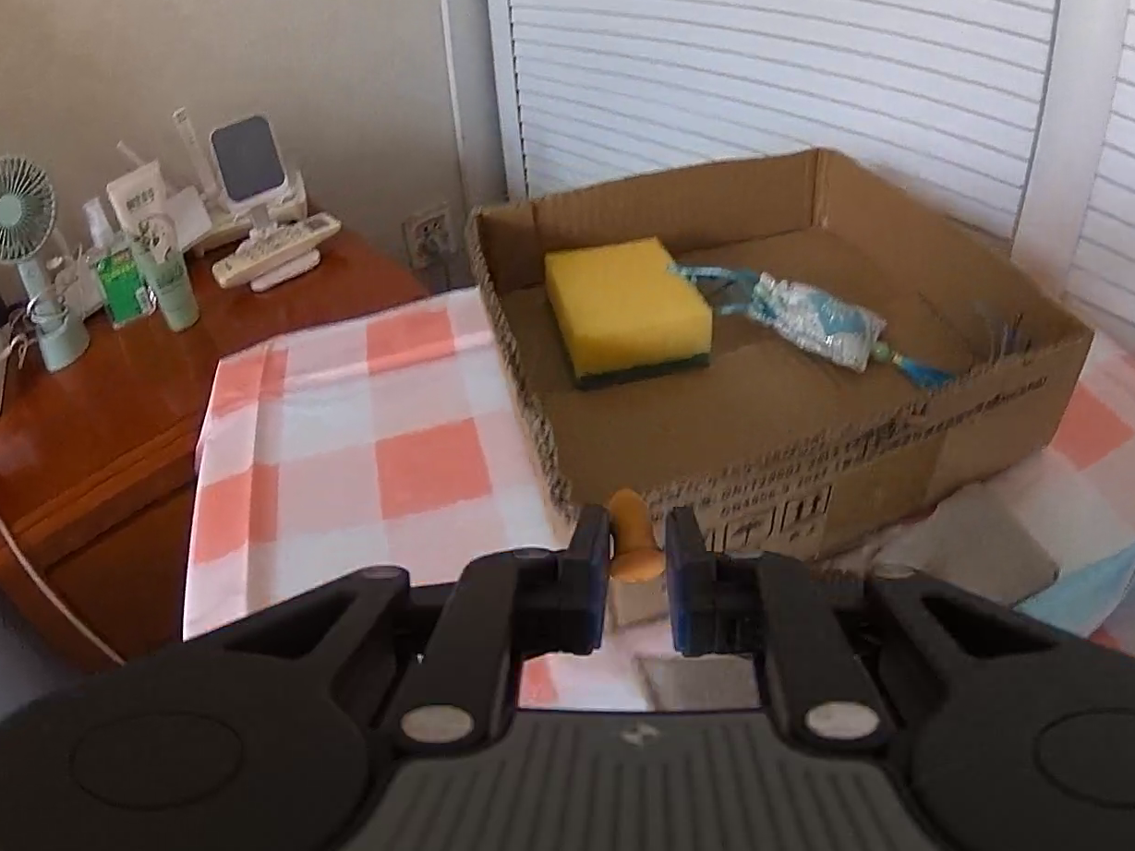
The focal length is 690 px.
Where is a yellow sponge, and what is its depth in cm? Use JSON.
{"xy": [625, 307], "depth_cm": 34.1}
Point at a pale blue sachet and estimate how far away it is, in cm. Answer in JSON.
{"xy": [819, 312], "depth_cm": 34.4}
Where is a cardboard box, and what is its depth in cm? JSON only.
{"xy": [971, 450], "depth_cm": 27.1}
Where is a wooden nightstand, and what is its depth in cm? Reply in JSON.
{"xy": [122, 404], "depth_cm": 45.0}
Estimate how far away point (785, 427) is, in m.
0.316
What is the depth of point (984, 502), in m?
0.269
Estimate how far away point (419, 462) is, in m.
0.329
